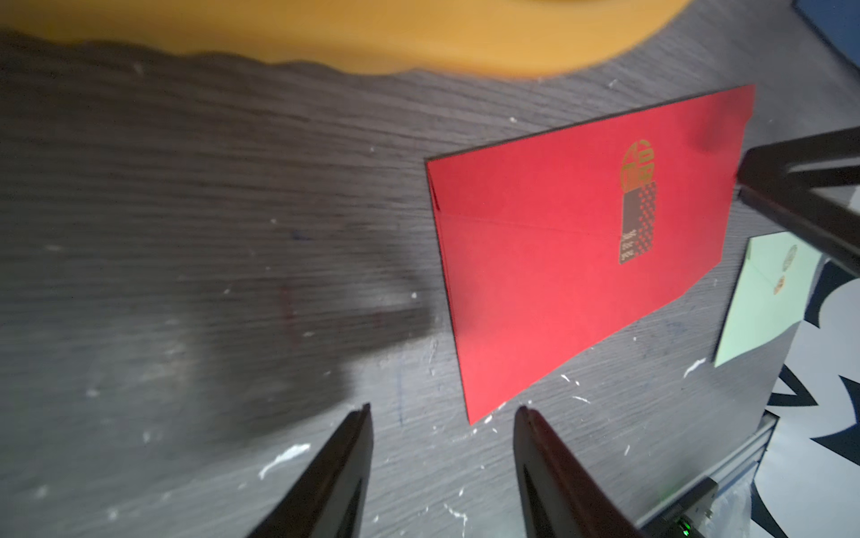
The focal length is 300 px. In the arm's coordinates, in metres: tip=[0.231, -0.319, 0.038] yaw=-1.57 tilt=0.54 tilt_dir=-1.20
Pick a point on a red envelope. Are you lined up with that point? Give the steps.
Red envelope: at (583, 215)
Spot straight below the gripper: (406, 386)
Gap right in the picture ≈ 0.086 m
Gap up in the picture ≈ 0.055 m
Picture right, in the arm's axes = (cos(yaw), sin(yaw)) = (cos(-1.57), sin(-1.57)) = (0.001, -1.000)
Picture up, in the arm's axes = (-sin(yaw), cos(yaw)) = (1.000, 0.001)
Move = gap right × picture right + gap up × picture up = 0.086 × (0.001, -1.000) + 0.055 × (1.000, 0.001) = (0.055, -0.086) m
Goal = tip + move = (0.231, -0.319) + (0.055, -0.086) = (0.286, -0.405) m
Distance to move = √(0.055² + (-0.086)²) = 0.102 m
Lined up (within 0.02 m)? 0.102 ≥ 0.02, so no
